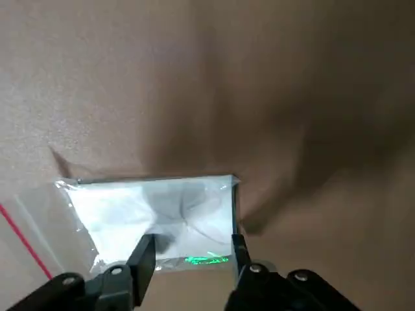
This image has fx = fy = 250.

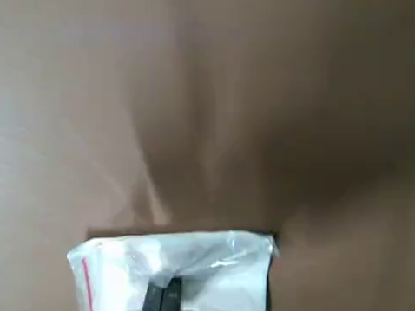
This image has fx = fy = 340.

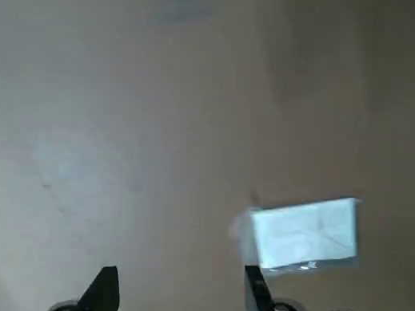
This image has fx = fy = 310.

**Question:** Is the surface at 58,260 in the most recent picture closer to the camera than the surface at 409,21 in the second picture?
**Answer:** no

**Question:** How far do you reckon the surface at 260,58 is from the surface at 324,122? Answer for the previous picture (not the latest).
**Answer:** ~36 mm

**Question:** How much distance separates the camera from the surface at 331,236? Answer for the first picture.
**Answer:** ~171 mm

